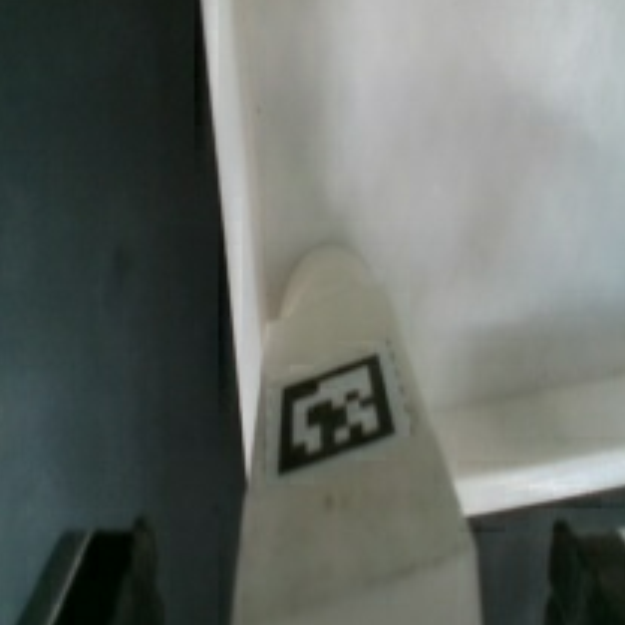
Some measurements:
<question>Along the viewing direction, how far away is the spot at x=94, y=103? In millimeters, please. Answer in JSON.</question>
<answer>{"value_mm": 136}</answer>
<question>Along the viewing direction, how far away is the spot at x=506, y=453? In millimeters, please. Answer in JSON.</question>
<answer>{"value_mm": 135}</answer>
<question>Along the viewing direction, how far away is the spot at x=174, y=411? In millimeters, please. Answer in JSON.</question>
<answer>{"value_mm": 153}</answer>
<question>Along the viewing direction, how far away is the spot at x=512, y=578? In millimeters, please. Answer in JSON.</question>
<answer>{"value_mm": 170}</answer>
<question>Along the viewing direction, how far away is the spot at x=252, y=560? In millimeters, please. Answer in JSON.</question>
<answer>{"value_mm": 65}</answer>
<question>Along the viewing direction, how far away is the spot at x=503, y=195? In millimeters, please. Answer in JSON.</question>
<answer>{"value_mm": 142}</answer>
